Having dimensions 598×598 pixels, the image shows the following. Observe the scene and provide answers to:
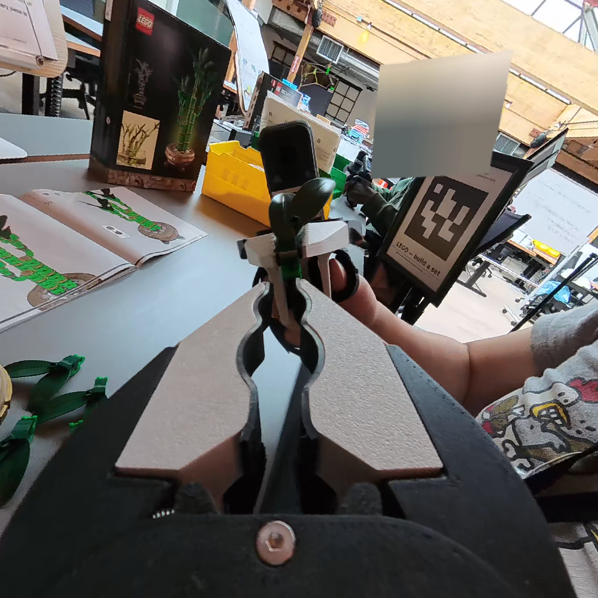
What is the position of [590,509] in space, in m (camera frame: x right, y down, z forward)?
(0.178, 0.131, 0.207)

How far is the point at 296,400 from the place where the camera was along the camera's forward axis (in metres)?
0.33

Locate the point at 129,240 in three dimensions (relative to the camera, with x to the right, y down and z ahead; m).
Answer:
(-0.229, -0.077, 0.434)

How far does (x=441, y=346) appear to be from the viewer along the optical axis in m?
0.41

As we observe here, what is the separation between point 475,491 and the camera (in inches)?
2.37

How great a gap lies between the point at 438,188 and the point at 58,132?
80.3 centimetres

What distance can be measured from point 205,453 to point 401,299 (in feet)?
2.78

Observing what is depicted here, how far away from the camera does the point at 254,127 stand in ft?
4.38

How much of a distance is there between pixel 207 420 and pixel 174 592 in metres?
0.03

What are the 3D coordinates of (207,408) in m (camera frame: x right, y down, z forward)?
(-0.022, 0.026, 0.074)

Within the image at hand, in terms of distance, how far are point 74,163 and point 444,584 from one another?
720 mm

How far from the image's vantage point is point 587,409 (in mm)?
260

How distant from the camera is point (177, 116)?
1.926ft

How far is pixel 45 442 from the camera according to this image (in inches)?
8.05

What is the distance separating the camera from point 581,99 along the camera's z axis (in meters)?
5.00

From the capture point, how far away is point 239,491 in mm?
236
